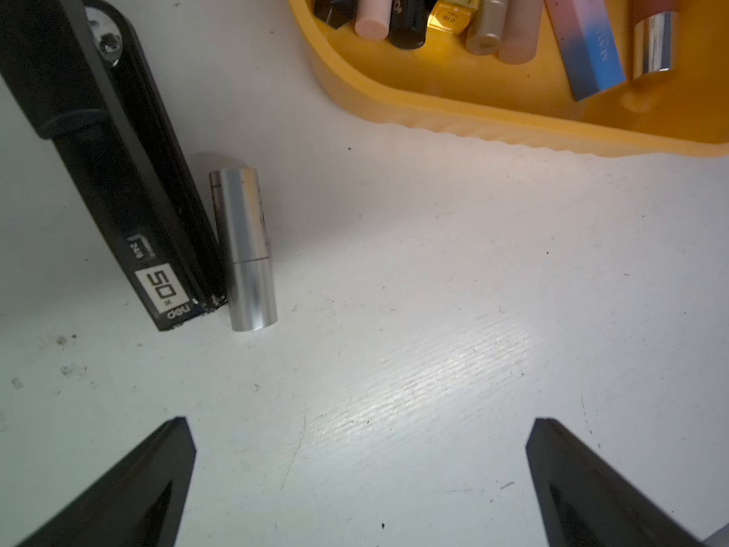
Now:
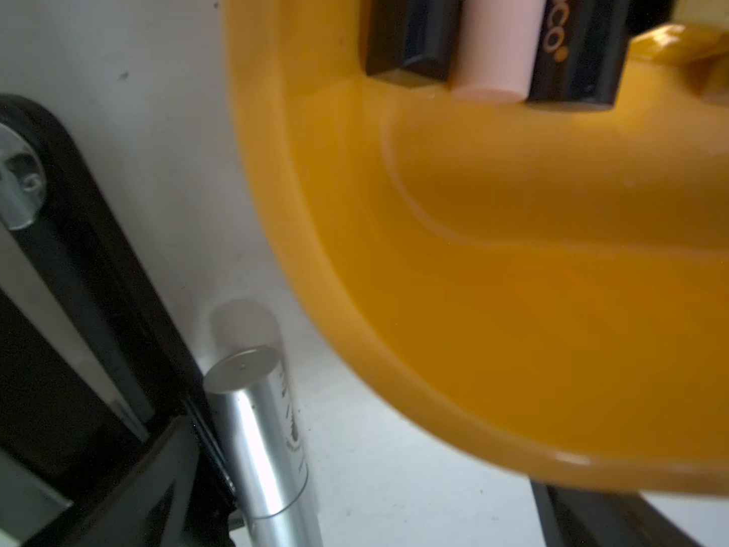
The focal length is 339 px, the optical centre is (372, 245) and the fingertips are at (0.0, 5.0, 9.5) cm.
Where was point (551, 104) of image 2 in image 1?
[400, 38]
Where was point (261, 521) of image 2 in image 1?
[239, 264]
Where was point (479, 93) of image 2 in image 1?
[367, 25]
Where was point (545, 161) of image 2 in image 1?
[402, 72]
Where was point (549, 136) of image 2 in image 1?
[405, 59]
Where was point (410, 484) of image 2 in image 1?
[337, 281]
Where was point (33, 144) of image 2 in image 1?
[120, 27]
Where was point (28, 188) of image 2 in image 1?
[112, 49]
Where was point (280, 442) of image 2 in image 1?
[255, 214]
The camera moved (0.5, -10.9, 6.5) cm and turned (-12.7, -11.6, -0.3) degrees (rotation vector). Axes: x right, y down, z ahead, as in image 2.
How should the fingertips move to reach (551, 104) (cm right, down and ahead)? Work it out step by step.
In image 1: (400, 38)
Lens distortion: small, but non-square pixels can throw off triangulation
Depth by eye ≈ 7.9 cm
Right of the camera ≈ 4.2 cm
Down from the camera ≈ -3.1 cm
From the fingertips = (right, down, depth) - fingertips = (4.2, -3.1, 7.9) - (0.0, 5.0, 9.5) = (4.2, -8.1, -1.6) cm
Would the fingertips close on that exact spot? no
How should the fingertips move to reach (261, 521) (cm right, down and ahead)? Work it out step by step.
In image 1: (239, 264)
Lens distortion: small
Without the rotation = (239, 264) rotated by (12.7, 11.6, 0.3) degrees = (313, 189)
Disparity in y = 189 - 521 = -332 px
Pixels from centre = 189 - 245 = -56 px
Depth = (focal length * move down - pixels from centre * move ahead) / disparity = (339 * (-10.9) - (-56) * 6.5) / (-332) = (-3695.1 - (-364)) / (-332) = -3331.1 / (-332) = 10.0 cm
Right of the camera ≈ -3.3 cm
Down from the camera ≈ 7.6 cm
From the fingertips = (right, down, depth) - fingertips = (-3.3, 7.6, 10.0) - (0.0, 5.0, 9.5) = (-3.3, 2.6, 0.5) cm
Would the fingertips close on that exact spot? no
